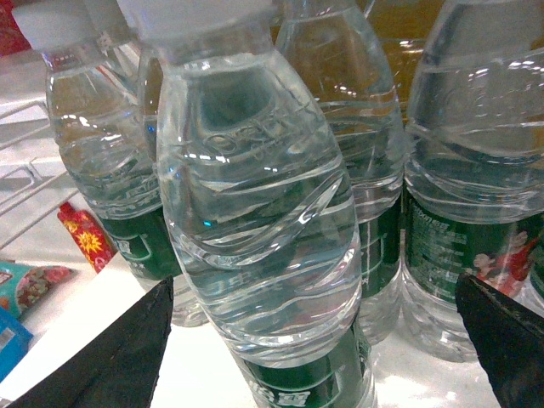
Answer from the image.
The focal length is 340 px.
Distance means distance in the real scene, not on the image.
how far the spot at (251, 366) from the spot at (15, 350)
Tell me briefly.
Looks like 25.9 in.
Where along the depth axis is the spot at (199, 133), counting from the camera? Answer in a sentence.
I'd say 3.4 in.
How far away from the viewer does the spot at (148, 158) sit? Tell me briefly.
Looks like 7.4 in.
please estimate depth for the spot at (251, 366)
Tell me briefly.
4.5 in from the camera.
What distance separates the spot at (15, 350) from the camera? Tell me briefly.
Depth: 22.5 in.
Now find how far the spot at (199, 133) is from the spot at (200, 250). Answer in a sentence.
I get 1.3 in.
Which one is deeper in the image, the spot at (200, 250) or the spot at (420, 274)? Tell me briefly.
The spot at (420, 274), I'd say.
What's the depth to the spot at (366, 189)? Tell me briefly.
Close to 6.0 in.
